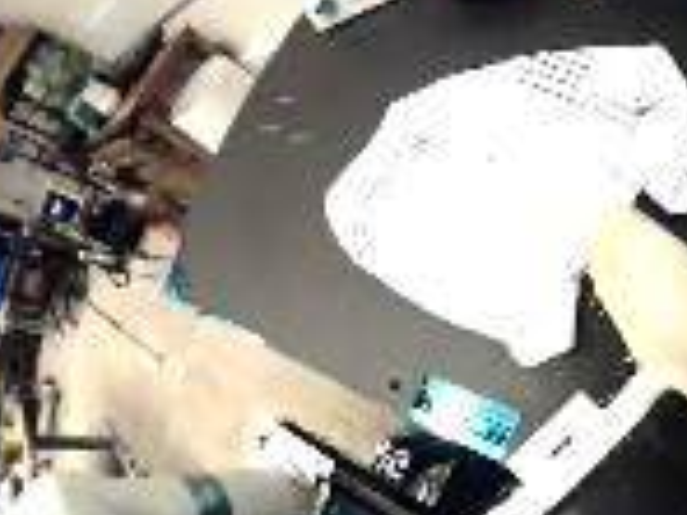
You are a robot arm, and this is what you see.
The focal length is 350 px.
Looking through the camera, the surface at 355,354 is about 35.1 centimetres away.
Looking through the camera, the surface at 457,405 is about 29.4 centimetres away.
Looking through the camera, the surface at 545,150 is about 29.3 centimetres away.
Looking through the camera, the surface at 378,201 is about 38.8 centimetres away.
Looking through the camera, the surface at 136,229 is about 284.0 centimetres away.
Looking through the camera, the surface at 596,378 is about 22.3 centimetres away.
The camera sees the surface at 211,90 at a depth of 107.7 centimetres.
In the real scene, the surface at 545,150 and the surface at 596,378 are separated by 20.4 centimetres, point to point.
